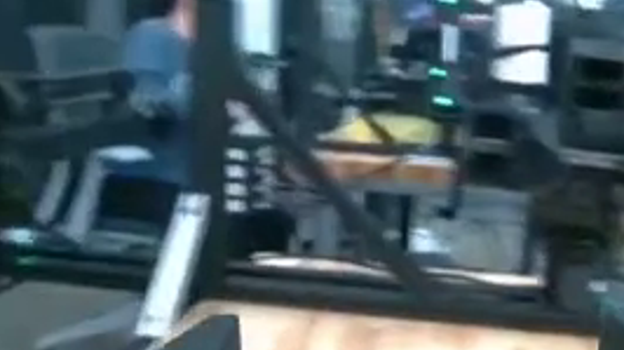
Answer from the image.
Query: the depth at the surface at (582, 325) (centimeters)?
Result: Roughly 69.9 centimetres.
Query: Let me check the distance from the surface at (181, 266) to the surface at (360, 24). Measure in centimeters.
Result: Roughly 278.2 centimetres.
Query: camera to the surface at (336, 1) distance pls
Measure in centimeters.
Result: Roughly 338.4 centimetres.
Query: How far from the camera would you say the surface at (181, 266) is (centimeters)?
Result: Roughly 71.6 centimetres.
